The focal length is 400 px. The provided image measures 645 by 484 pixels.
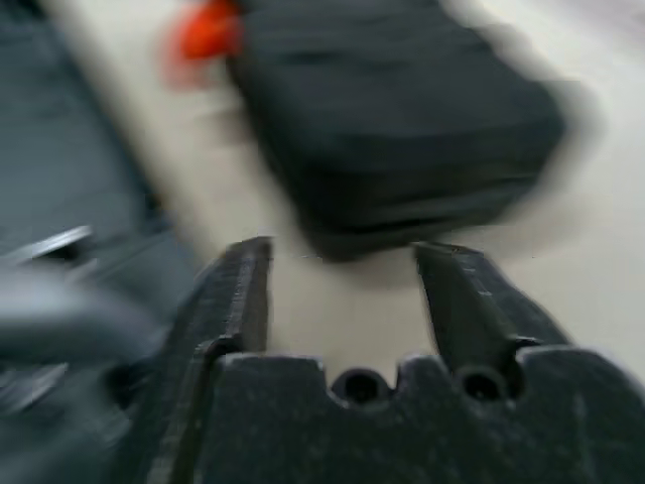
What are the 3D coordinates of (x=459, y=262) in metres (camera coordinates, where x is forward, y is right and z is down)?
(0.085, 0.029, 0.004)

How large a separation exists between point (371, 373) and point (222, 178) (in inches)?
6.41

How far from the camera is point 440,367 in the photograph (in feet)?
0.203

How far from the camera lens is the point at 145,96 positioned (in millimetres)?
237

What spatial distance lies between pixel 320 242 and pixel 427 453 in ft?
0.434

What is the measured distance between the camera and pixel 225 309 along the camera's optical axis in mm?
69

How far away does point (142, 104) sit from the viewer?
0.764 feet

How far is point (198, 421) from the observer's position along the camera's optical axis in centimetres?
6.2

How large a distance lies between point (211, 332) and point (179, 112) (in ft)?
0.653

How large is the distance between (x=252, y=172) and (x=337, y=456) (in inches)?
6.94

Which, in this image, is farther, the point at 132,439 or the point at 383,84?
the point at 383,84

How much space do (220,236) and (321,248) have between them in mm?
47

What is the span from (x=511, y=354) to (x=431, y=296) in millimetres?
30

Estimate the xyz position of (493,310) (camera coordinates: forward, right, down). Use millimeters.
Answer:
(71, 30, 12)

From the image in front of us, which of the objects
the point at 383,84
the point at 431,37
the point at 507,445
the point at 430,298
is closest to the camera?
the point at 507,445

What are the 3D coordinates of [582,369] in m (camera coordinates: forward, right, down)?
(0.061, 0.040, 0.019)

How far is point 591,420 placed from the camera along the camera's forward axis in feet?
0.175

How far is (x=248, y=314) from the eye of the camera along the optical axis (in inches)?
2.78

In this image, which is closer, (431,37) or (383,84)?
(383,84)

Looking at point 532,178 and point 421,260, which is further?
point 532,178

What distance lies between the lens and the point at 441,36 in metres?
0.214

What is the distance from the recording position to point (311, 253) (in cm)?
18.2

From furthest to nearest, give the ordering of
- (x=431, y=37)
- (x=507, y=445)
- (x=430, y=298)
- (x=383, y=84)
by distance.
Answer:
(x=431, y=37)
(x=383, y=84)
(x=430, y=298)
(x=507, y=445)
